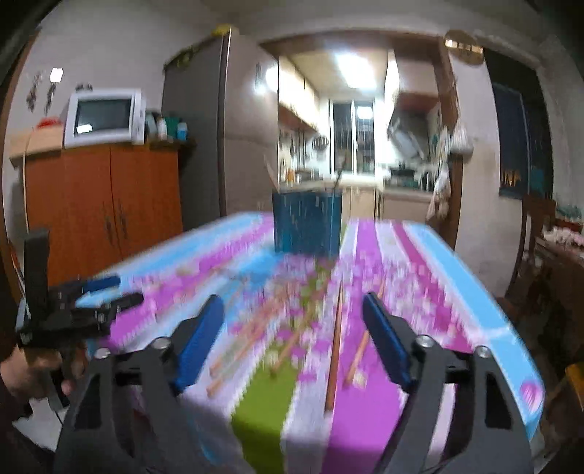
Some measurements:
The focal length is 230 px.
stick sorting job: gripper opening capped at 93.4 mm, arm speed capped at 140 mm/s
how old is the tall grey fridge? can't tell its age from a photo.
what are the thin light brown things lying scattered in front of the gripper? wooden sticks
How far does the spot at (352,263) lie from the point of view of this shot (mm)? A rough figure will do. 437
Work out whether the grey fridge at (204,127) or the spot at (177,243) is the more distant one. grey fridge at (204,127)
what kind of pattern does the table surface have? wide coloured stripes
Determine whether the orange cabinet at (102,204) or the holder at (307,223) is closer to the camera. holder
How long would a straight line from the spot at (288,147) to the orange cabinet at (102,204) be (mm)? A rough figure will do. 2905
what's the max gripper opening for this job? 93.4 mm
